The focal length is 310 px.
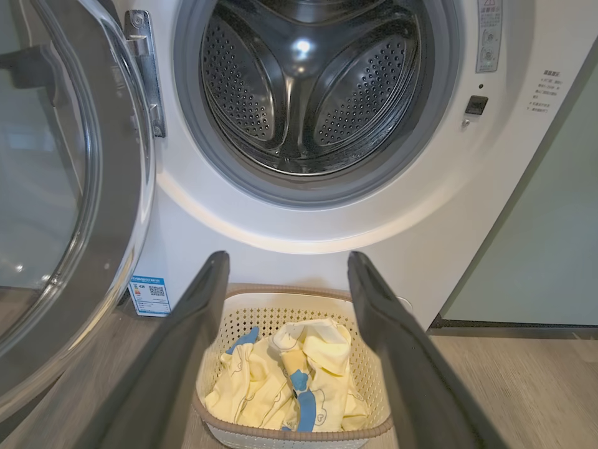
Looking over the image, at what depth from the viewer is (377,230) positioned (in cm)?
48.3

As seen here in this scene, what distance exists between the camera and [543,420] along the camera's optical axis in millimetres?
554

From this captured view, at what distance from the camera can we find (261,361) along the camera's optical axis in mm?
501

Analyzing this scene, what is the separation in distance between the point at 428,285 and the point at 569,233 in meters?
0.228

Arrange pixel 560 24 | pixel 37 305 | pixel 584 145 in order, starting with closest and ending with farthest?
pixel 37 305 → pixel 560 24 → pixel 584 145

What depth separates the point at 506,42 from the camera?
325 mm

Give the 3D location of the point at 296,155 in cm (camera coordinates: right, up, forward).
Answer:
(-0.4, 9.8, 43.5)

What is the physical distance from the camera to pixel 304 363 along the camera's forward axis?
462 millimetres

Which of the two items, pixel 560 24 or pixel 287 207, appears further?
pixel 287 207

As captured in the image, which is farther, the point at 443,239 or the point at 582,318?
the point at 582,318

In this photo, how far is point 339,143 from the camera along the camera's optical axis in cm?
42.8

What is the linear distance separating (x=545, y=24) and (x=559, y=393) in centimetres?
67.1

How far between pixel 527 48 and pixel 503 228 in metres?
0.254

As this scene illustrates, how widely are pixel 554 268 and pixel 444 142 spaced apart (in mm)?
335

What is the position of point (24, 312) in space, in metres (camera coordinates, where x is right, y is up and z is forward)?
(-0.232, -0.074, 0.245)

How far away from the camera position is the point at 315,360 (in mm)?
458

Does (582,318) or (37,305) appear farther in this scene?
(582,318)

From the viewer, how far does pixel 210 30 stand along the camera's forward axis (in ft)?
1.094

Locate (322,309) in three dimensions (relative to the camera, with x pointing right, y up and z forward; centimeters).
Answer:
(4.2, -15.1, 54.8)

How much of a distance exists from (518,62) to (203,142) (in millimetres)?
379

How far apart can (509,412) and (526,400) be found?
54mm

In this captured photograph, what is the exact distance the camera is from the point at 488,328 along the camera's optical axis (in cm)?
68.1

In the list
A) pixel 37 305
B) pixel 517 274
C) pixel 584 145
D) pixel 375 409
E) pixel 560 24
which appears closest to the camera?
pixel 37 305
